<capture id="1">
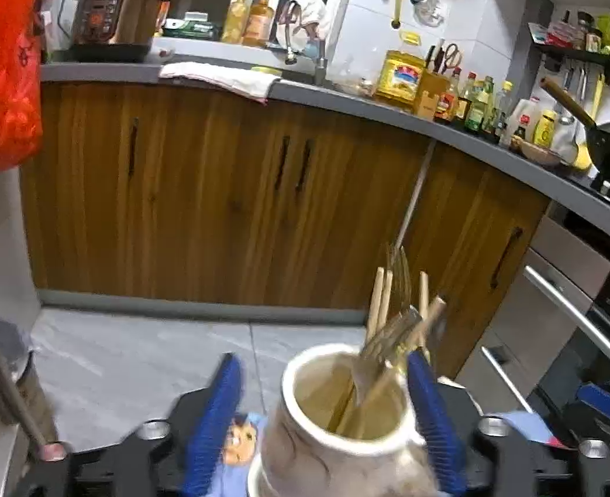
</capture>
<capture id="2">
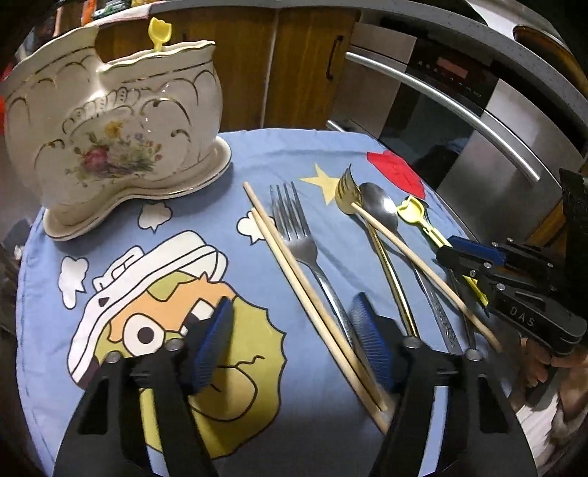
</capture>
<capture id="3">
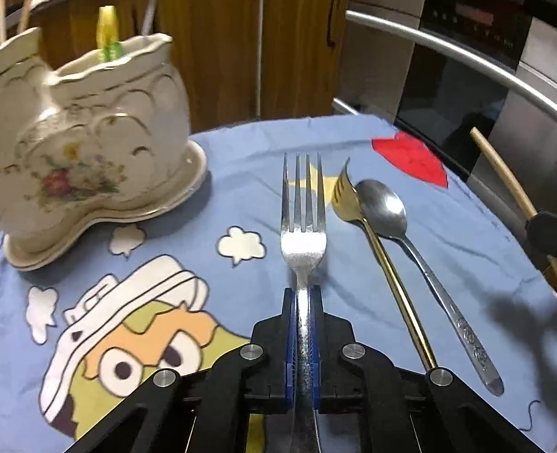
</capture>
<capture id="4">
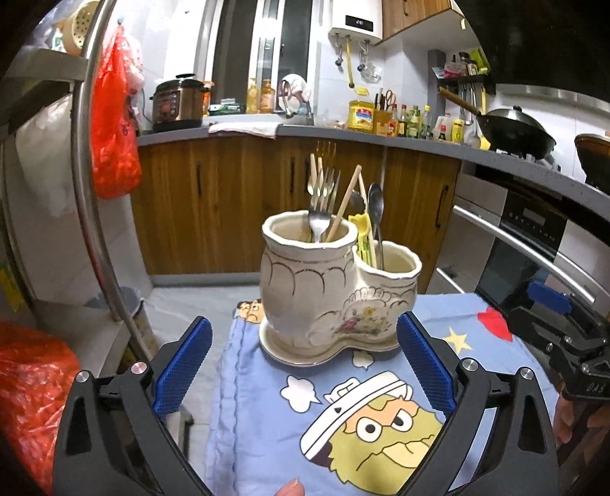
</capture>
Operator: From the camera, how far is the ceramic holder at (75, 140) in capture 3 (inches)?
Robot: 4.7 inches
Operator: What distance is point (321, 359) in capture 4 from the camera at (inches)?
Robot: 9.0 inches
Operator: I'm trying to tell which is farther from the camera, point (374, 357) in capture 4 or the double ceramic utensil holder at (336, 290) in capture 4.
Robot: point (374, 357) in capture 4
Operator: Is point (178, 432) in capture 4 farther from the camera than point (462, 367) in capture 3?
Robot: yes
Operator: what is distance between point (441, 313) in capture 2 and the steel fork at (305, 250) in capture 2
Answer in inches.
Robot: 4.6 inches
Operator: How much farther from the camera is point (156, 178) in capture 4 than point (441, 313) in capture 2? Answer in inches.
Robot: 28.0 inches
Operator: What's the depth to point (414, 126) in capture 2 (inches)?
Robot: 15.2 inches
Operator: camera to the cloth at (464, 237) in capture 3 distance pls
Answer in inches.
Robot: 7.3 inches
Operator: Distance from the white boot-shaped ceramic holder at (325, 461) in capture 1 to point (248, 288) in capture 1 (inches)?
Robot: 39.0 inches
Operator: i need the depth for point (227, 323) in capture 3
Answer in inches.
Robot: 5.8 inches
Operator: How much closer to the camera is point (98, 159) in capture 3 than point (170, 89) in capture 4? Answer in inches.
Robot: 24.4 inches
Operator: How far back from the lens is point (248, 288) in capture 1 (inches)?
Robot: 45.2 inches
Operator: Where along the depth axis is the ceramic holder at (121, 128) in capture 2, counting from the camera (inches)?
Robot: 3.5 inches
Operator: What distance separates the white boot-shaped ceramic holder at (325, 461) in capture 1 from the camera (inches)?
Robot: 6.9 inches
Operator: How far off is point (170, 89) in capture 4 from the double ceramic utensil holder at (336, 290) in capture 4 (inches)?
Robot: 45.5 inches
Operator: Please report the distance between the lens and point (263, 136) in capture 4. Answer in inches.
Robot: 33.7 inches
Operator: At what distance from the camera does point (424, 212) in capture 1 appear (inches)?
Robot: 41.3 inches
